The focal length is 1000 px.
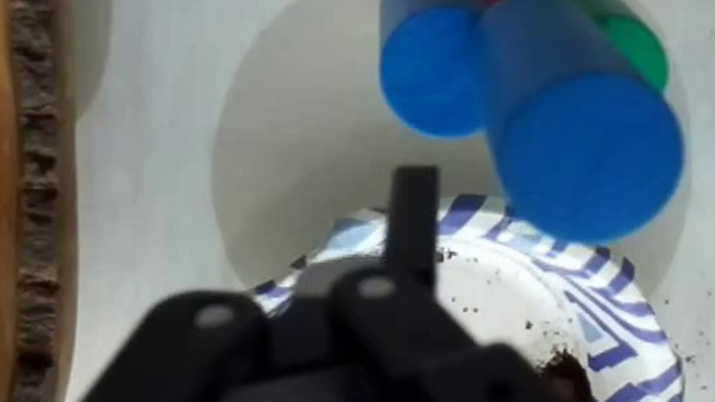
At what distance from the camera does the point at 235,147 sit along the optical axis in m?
0.31

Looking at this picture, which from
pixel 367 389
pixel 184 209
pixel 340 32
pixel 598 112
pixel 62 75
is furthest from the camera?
pixel 184 209

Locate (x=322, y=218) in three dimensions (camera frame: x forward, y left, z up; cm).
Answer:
(32.2, 1.1, -0.5)

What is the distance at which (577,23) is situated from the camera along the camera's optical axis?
6.79 inches

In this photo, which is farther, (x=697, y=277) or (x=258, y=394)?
(x=697, y=277)

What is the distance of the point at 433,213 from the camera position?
0.14 meters

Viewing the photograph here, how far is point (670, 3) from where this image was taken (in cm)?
29.1

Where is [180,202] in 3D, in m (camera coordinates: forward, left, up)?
(0.321, 0.055, 0.000)

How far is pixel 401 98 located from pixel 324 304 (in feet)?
0.32

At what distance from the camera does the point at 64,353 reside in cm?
28.1

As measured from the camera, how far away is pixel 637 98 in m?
0.15

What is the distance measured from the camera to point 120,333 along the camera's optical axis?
1.121 ft

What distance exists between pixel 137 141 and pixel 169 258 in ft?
0.14

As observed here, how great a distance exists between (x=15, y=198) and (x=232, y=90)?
7.2 cm

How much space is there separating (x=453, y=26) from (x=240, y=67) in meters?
0.11

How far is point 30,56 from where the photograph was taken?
0.24 metres

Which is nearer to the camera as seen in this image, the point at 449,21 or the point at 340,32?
the point at 449,21

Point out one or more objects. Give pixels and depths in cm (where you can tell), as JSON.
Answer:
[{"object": "round blue block", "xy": [588, 160], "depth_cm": 15.1}, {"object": "green block", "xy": [643, 44]}]
